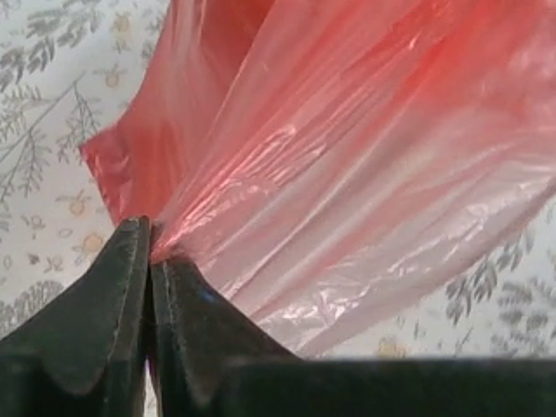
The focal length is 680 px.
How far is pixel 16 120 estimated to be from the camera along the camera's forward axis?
0.412 metres

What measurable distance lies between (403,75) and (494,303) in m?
0.317

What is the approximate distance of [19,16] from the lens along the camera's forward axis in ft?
1.404

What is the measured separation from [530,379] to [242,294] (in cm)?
12.1

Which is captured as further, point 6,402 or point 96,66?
point 96,66

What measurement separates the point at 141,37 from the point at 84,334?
391 mm

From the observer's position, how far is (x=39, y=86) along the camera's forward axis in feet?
1.380

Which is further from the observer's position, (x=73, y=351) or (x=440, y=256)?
(x=440, y=256)

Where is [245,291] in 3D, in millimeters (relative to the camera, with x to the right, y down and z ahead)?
(-8, 18, 156)

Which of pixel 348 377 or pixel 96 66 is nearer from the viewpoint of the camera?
pixel 348 377

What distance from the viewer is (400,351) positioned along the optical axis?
0.442m

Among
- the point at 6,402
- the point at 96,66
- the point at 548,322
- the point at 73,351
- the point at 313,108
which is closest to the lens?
the point at 6,402

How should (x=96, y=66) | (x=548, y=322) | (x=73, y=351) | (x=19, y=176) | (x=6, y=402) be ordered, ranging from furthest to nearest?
(x=548, y=322), (x=96, y=66), (x=19, y=176), (x=73, y=351), (x=6, y=402)

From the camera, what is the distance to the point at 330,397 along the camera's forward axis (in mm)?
34

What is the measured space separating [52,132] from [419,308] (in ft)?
0.838

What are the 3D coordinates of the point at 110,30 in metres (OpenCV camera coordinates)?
(-0.112, -0.120, 0.442)

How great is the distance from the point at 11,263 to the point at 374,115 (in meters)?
0.291

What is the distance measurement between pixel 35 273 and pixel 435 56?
11.48 inches

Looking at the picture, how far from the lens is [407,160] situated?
0.178 m

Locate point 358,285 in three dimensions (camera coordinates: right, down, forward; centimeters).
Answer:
(1.9, 1.8, 17.2)

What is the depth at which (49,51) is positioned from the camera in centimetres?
42.8

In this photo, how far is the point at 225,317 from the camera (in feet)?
0.306

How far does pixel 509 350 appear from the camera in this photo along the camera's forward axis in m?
0.460
